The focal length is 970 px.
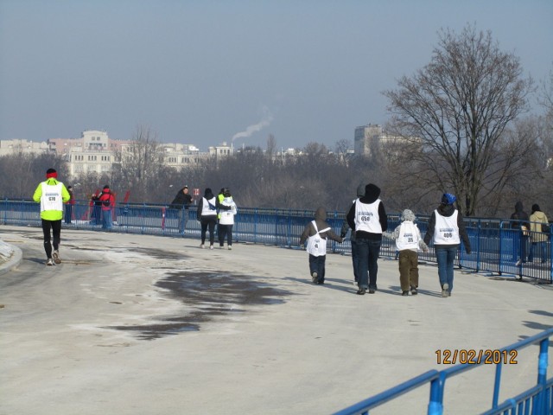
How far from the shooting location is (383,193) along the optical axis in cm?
5516

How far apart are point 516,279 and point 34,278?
11.0 m

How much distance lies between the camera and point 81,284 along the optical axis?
56.8 feet

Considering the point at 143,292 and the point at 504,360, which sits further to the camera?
the point at 143,292

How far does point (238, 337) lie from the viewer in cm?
1162

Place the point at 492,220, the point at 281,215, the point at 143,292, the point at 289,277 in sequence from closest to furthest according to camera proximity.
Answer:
1. the point at 143,292
2. the point at 289,277
3. the point at 492,220
4. the point at 281,215

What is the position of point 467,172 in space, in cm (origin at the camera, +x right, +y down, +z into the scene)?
(1073, -196, 5456)

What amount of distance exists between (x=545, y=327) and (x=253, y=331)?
4.11 meters

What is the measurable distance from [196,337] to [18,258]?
10.2 metres

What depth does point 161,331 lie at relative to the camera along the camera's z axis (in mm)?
11922

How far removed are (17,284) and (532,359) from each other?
10.2 metres

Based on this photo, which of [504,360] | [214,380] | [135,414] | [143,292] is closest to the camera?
[504,360]

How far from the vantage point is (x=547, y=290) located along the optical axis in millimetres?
19891

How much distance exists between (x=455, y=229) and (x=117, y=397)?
1047cm

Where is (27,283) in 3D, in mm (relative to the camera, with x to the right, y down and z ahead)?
(-4408, 1337, 17203)

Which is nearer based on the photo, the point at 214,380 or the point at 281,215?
the point at 214,380

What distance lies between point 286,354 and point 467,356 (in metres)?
1.93

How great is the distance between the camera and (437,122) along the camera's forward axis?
177ft

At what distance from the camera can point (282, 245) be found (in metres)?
33.3

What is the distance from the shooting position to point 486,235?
2380cm

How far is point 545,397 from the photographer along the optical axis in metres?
6.32

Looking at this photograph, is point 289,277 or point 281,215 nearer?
point 289,277

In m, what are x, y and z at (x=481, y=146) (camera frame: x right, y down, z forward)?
(11.53, -3.42, 54.69)
